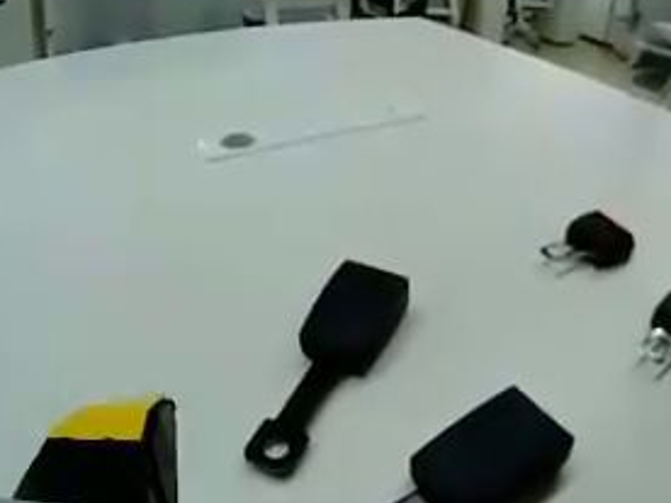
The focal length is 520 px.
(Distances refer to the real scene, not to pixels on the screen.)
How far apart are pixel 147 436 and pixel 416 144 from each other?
522mm

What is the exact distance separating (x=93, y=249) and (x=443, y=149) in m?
0.38

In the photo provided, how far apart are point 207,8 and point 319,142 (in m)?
0.71

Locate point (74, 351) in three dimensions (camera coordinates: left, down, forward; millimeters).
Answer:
(180, 73, 316)

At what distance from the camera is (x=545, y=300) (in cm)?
35.8

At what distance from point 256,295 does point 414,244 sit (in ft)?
0.45

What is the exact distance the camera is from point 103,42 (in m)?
0.99

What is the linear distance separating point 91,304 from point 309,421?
0.608ft

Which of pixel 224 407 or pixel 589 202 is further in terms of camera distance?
pixel 589 202

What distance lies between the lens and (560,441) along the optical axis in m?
0.23

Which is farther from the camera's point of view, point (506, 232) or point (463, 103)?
point (463, 103)

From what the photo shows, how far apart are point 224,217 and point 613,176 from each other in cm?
42.1

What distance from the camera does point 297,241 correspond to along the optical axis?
42.0 centimetres

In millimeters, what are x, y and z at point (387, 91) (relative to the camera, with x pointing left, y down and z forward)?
(-73, -232, 720)

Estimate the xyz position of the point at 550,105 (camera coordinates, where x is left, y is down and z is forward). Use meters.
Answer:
(-0.323, -0.218, 0.706)

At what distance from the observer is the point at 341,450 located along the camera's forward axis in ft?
0.88

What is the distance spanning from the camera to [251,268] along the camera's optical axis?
39.3cm

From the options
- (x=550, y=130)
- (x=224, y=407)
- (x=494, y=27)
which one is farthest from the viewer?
(x=494, y=27)

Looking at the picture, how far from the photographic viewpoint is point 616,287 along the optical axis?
364 millimetres

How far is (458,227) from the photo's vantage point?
0.44 m

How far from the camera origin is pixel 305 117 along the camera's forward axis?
63.0 centimetres

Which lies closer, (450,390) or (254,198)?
(450,390)

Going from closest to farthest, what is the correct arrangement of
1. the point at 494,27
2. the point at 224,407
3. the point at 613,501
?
the point at 613,501 < the point at 224,407 < the point at 494,27
